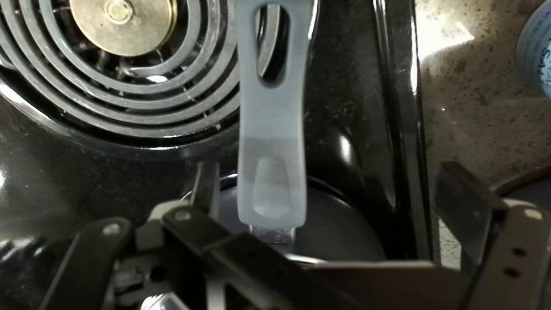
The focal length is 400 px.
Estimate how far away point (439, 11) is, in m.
0.300
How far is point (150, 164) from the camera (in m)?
0.324
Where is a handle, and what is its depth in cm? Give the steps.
Position in the image: (272, 152)
Edges: (241, 97), (302, 97)
Size in pixels = 302 − 241 = 61 px
Physical size ≈ 2.6 cm
Distance = focal length × physical size ÷ size in pixels = 400 × 2.6 ÷ 61 = 17.0 cm
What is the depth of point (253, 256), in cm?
9.1
